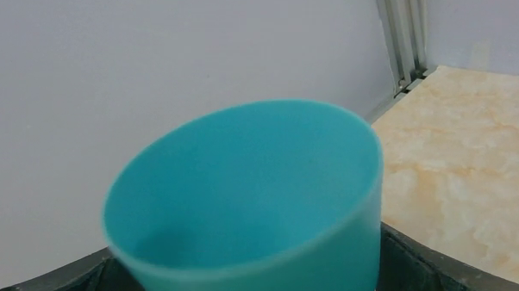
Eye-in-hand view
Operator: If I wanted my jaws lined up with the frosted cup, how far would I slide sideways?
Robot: left 0.4 inches
